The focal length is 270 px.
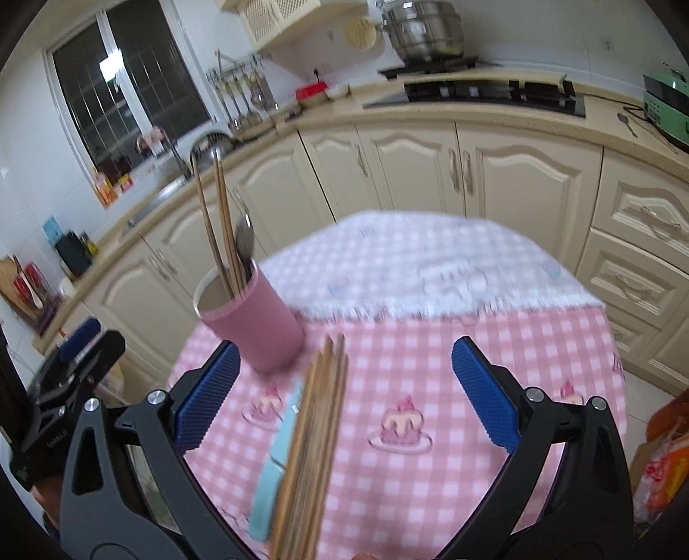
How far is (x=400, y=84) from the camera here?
3.733ft

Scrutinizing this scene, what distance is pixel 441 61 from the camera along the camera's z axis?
0.61 metres

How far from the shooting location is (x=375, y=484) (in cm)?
16.3

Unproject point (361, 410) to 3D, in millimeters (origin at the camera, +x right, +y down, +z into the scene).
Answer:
(13, 135, 220)

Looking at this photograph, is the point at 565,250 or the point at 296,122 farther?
the point at 296,122

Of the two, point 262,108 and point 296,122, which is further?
point 262,108

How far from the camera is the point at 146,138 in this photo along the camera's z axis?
945 millimetres

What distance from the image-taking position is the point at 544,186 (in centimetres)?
51.2

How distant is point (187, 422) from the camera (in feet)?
0.20

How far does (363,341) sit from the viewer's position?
276 mm

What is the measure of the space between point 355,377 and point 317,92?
1737 millimetres

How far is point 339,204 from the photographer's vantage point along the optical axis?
1.35 m

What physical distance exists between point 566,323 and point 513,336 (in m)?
0.06

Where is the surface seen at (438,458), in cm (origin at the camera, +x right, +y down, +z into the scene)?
(7.4, 15.7, 16.4)

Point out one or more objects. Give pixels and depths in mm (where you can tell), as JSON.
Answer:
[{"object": "pink checked tablecloth", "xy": [430, 379], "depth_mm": 221}, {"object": "pink cup", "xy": [253, 327], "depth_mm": 237}, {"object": "light blue knife", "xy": [277, 456], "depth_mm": 199}, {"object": "bag", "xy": [663, 465]}, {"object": "small round table", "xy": [572, 297], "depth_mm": 210}, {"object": "black-handled metal spoon", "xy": [245, 243], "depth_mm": 256}]

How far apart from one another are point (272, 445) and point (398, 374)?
14.3 centimetres

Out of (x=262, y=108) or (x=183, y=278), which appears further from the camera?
(x=262, y=108)

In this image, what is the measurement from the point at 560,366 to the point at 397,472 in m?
0.17
